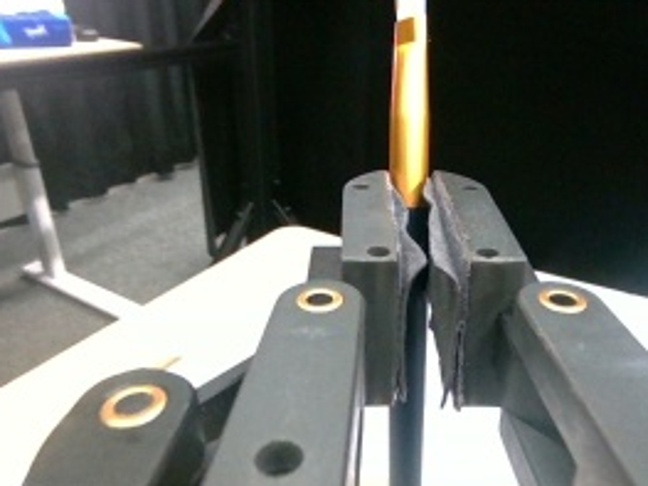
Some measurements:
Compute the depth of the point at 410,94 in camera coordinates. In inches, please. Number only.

4.4

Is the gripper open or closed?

The gripper is nearly closed, with its jaws drawn together around a slender object.

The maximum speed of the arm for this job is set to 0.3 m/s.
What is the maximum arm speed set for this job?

0.3 m/s

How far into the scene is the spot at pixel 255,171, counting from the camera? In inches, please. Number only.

54.4

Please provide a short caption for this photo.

Robotic gripper with a slender gold-and-black object

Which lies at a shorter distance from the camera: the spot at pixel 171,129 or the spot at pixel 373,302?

spot at pixel 373,302

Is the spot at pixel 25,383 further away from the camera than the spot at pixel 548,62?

no

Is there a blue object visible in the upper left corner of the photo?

Yes, a blue object rests on a table in the upper left corner.

